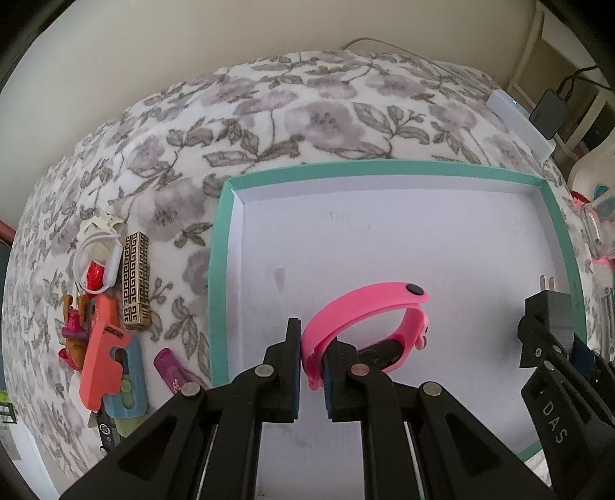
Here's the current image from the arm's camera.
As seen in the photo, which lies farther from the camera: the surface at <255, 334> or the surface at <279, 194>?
The surface at <279, 194>, by depth.

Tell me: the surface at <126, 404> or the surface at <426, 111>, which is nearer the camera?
The closer one is the surface at <126, 404>.

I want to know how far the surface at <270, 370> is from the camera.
Roughly 7.7 centimetres.

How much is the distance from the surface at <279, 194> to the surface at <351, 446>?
Looks like 18.3 centimetres.

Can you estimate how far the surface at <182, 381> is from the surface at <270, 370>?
It comes to 10.3 centimetres.

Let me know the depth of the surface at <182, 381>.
Approximately 13.3 centimetres.

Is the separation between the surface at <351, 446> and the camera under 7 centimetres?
nope

